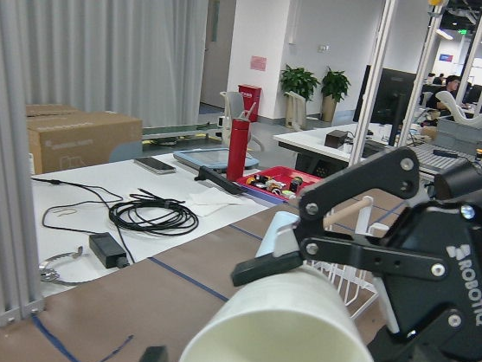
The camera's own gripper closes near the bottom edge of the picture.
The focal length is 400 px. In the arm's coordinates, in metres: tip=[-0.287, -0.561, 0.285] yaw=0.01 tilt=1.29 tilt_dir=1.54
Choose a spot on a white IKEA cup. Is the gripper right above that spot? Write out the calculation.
White IKEA cup: at (281, 351)
Going straight down, the gripper lands at: (294, 353)
Gap right in the image ≈ 0.000 m
Gap up in the image ≈ 0.029 m
Image right, in the arm's axes = (cos(yaw), sin(yaw)) = (cos(0.01), sin(0.01)) = (1.000, 0.010)
Image up, in the arm's axes = (-sin(yaw), cos(yaw)) = (-0.010, 1.000)
Move = gap right · image right + gap up · image up = 0.000 · (1.000, 0.010) + 0.029 · (-0.010, 1.000) = (0.000, 0.029) m
Goal = tip + move = (-0.287, -0.561) + (0.000, 0.029) = (-0.287, -0.532) m
Distance to move = √(0.000² + 0.029²) = 0.029 m
Lined up (within 0.02 m)? 0.029 ≥ 0.02, so no
